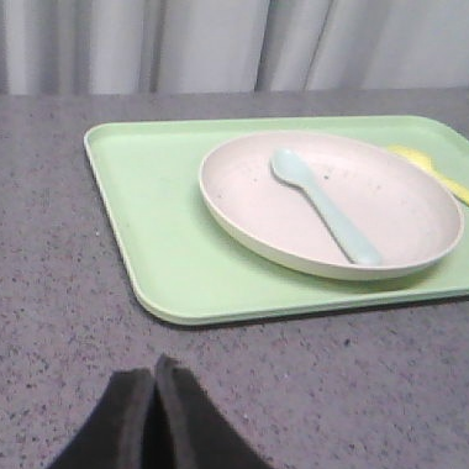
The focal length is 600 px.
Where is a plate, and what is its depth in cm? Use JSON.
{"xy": [404, 210], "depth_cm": 49.0}
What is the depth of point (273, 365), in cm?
35.4
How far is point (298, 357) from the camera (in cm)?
36.1
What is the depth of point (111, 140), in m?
0.560
